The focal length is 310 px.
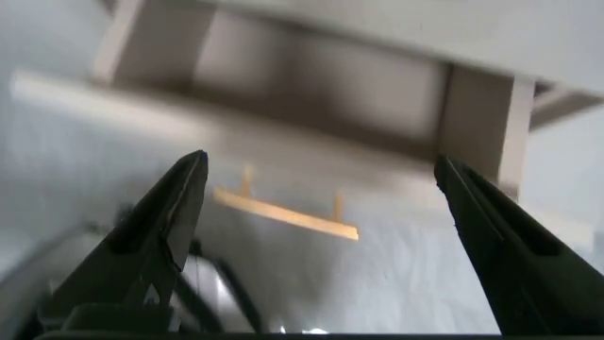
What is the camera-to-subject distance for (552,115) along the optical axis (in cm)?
23.9

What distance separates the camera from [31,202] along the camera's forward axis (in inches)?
28.15

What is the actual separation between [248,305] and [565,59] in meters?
0.660

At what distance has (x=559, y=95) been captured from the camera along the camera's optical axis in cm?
22.3

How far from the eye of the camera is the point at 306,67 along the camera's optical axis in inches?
15.41

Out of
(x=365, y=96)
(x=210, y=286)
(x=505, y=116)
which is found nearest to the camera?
(x=505, y=116)

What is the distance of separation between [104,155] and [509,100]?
78.1 cm

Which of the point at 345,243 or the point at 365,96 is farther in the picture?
the point at 345,243

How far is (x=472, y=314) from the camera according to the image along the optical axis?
0.701 metres

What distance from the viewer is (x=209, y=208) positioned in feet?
2.427

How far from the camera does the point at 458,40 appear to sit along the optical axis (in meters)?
0.179

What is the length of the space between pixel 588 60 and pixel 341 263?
625 mm

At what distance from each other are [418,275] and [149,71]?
0.685 metres

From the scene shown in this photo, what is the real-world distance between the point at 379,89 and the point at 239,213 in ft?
1.580

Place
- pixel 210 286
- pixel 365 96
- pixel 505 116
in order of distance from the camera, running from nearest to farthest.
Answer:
pixel 505 116, pixel 365 96, pixel 210 286

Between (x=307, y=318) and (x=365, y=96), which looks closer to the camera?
(x=365, y=96)

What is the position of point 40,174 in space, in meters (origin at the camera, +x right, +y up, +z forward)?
(-0.614, -0.010, 0.720)

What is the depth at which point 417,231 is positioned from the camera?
0.727 metres

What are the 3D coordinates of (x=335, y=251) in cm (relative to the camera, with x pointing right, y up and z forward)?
(8.2, -19.3, 72.8)

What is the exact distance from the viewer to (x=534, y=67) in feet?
0.616

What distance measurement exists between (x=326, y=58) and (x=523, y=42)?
0.815 ft

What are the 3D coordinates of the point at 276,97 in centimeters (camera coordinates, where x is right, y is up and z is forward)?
(-3.2, 9.2, 39.4)

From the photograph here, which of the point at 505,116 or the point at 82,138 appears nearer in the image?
the point at 505,116
